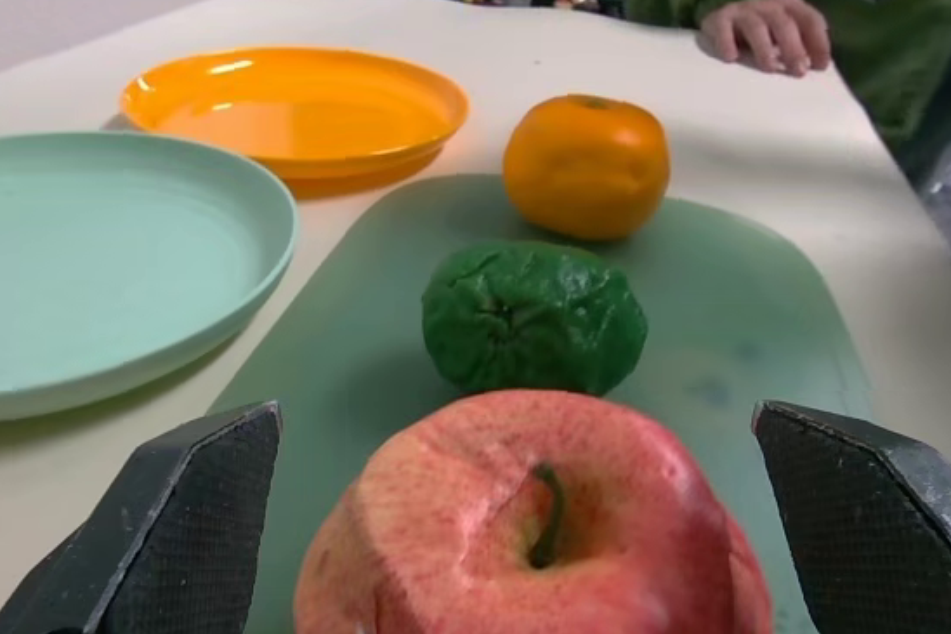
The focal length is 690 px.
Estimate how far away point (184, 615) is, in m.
0.07
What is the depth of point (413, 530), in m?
0.10
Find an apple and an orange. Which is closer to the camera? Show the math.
Apple: at (531, 596), depth: about 9.5 cm
Orange: at (585, 162), depth: about 28.0 cm
Comparison: 9.5 < 28.0
Closer to the camera: apple
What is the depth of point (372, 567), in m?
0.10
